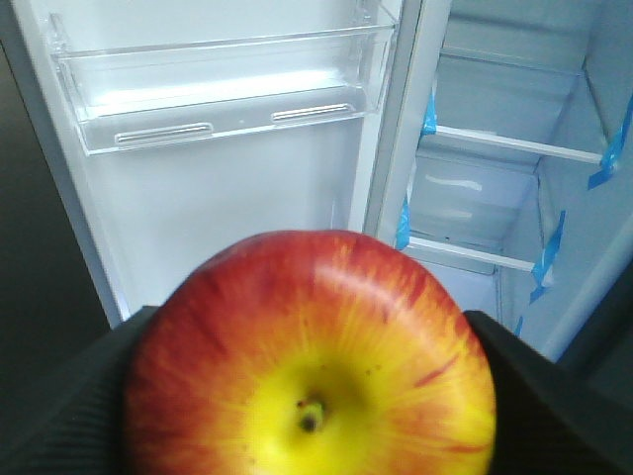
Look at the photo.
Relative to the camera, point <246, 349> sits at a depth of 4.3 in.
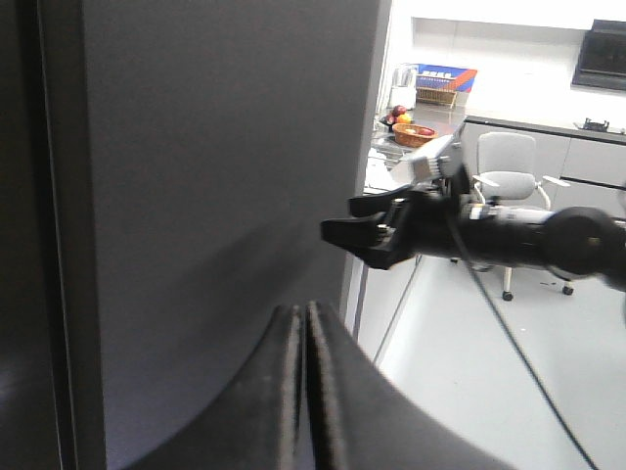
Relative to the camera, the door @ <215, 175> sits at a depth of 18.3 in.
